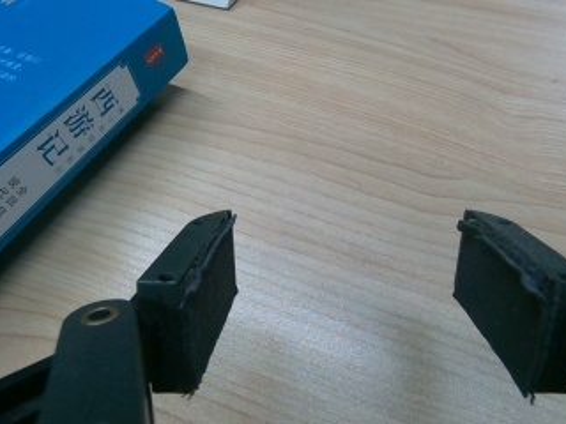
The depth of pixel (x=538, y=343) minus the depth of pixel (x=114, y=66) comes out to -9.1 cm.
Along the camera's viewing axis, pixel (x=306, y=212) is 15.7 cm out.
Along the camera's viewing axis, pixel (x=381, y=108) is 18.5 cm out.
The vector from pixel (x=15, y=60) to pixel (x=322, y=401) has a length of 16.6 cm.
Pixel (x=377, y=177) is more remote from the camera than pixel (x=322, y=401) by 4.4 cm.
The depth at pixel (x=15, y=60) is 15.2 cm.
